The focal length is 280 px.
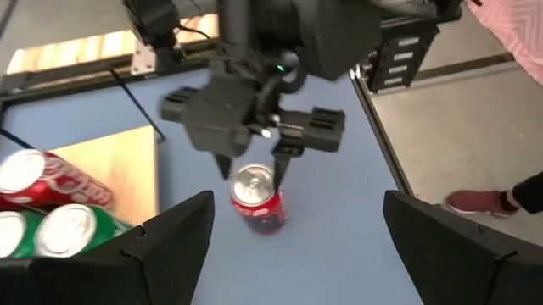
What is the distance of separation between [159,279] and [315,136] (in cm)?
18.4

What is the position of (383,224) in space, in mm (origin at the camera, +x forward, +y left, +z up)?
(397, -160, -101)

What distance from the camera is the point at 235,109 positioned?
20.3cm

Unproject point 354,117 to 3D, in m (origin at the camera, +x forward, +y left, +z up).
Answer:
(0.500, -0.146, 0.069)

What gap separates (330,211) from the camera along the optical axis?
415 mm

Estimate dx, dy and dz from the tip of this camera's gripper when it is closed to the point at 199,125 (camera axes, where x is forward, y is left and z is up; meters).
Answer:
(0.090, 0.064, 0.040)

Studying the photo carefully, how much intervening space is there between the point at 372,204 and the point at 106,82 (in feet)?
1.936

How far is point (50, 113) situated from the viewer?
22.47 inches

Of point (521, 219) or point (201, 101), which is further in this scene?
point (521, 219)

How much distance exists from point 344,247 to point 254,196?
6.75 inches

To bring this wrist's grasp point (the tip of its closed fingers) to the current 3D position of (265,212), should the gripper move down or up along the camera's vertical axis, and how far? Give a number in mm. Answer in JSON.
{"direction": "down", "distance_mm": 46}

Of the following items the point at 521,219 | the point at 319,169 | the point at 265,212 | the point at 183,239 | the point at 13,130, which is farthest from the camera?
the point at 521,219

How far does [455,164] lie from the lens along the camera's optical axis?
1.321 metres

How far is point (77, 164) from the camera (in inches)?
17.55

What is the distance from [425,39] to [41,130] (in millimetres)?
844

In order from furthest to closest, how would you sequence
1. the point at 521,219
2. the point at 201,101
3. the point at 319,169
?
1. the point at 521,219
2. the point at 319,169
3. the point at 201,101

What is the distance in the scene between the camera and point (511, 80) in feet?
5.124

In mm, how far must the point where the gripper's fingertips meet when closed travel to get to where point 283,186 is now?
335

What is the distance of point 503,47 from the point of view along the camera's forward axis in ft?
5.596

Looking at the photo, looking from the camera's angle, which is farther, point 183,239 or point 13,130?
point 13,130

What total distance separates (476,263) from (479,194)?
1257 mm

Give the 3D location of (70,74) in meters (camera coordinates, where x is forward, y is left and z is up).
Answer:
(0.609, 0.455, 0.180)

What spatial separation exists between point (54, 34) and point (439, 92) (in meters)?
2.770

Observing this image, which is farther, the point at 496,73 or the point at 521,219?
the point at 496,73

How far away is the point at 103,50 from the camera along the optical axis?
0.657 meters

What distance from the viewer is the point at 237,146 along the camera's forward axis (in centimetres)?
20.4

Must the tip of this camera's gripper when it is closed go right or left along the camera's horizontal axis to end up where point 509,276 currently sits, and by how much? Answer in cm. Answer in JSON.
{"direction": "right", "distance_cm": 3.8}
